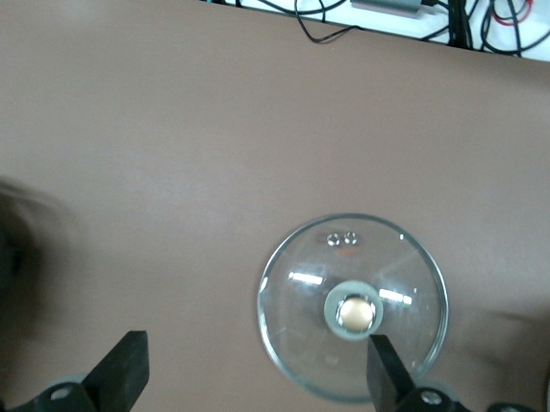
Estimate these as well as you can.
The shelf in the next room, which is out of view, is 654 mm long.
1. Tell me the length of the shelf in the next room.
654 mm
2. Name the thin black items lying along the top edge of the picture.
Cables
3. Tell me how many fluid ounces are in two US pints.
Two US pints contain 32 US fluid ounces.
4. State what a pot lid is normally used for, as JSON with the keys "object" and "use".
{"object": "pot lid", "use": "covering a pot or pan while cooking"}
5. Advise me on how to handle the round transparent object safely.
Grip it by the knob in the middle and set it down gently, since it looks like glass and could break.
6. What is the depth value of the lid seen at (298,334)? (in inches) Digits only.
19
